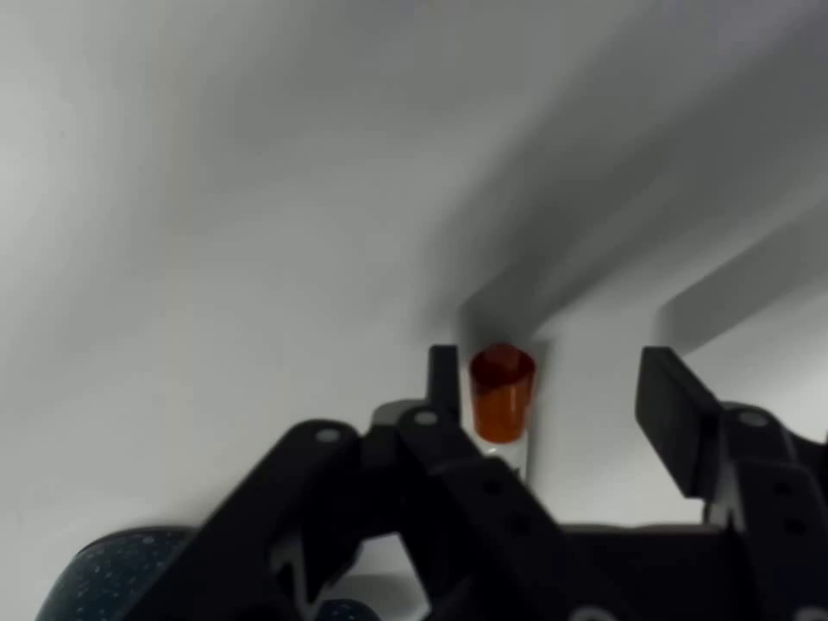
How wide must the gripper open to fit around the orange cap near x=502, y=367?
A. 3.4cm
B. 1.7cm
B
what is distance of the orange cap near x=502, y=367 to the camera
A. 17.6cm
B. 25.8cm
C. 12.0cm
A
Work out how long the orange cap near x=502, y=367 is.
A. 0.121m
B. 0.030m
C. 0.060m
B
